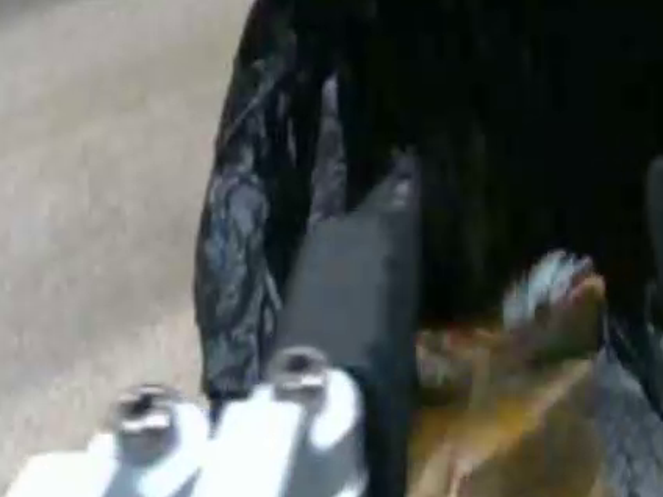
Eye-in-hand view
[request] Of the spot at pixel (188,92) and the spot at pixel (233,188), which is a longer way from the camera?
[reply] The spot at pixel (188,92).
[request] Please verify whether the lens is less than 0.14 meters from the spot at pixel (255,108). Write 1 for yes and 0 for no.
[reply] 0
[request] Guess how far the spot at pixel (275,182) is from the lens.
[reply] 0.248 meters.
[request] Give an estimate of the distance between the spot at pixel (124,97) and the spot at pixel (255,108).
[reply] 0.471 meters.
